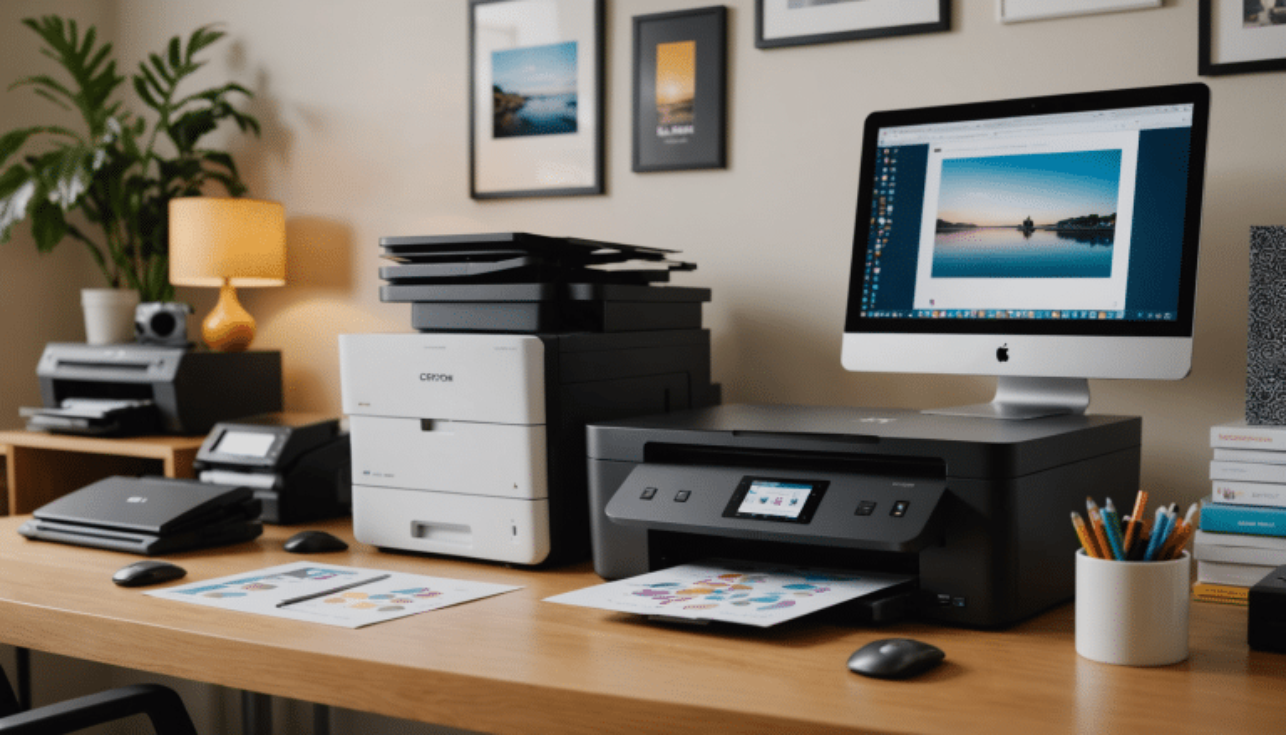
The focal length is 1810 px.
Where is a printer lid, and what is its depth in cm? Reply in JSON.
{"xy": [873, 434], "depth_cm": 159.6}
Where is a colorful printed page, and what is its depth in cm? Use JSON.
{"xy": [330, 595], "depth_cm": 166.0}
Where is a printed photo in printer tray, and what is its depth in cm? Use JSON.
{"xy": [730, 593], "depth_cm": 157.8}
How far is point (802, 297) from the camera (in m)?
2.084
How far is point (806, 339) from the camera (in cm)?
208.7
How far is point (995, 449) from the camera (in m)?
1.518
